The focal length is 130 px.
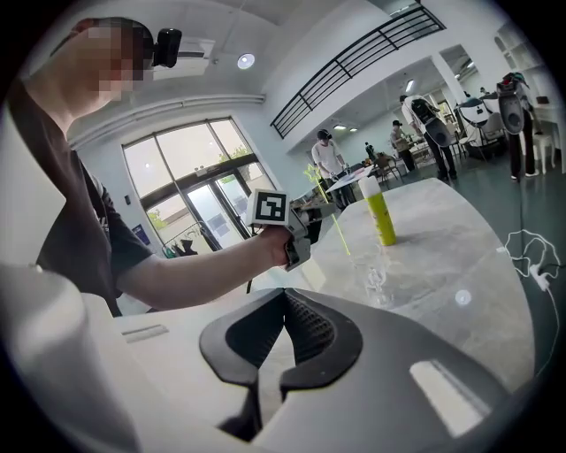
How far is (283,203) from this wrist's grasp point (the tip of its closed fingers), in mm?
156

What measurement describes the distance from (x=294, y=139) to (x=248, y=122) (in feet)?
5.53

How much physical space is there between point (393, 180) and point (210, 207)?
4658 mm

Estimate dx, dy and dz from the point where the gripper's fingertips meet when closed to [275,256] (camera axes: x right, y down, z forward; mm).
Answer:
(-10, 10, 145)

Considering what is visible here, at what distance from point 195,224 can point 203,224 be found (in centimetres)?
21.2

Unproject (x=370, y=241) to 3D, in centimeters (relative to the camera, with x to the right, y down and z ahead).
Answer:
(33.9, 7.0, 46.9)

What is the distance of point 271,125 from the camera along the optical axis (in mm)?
4344

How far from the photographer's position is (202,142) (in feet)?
10.38

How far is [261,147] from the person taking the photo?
3988 millimetres

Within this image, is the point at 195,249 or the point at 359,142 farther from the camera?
the point at 359,142

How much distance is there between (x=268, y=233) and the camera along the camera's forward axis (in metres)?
0.25

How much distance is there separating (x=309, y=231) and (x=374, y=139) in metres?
8.57

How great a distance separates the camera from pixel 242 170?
380.4cm

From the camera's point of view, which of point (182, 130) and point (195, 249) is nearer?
point (195, 249)

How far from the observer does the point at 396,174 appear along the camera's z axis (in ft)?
9.63

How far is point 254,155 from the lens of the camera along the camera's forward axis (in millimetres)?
4074

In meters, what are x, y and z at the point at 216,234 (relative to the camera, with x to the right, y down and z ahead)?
(-1.672, 0.290, 3.082)

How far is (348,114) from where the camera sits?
12.544 ft

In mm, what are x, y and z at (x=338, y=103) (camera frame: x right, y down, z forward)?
(1450, -3226, 2735)

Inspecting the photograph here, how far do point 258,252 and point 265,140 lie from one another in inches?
192.17

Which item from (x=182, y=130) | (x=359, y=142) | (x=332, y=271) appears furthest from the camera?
(x=359, y=142)

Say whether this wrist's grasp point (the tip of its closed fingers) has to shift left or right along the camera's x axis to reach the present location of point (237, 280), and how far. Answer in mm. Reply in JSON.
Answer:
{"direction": "left", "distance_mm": 81}

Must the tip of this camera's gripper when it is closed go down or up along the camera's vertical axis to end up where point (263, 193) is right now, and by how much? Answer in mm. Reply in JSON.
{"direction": "up", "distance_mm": 106}

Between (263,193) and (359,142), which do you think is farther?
(359,142)

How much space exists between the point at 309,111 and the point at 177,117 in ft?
12.67

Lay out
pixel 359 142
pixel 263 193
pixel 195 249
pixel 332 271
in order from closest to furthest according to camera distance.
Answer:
pixel 263 193, pixel 332 271, pixel 195 249, pixel 359 142

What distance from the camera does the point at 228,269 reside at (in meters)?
0.23
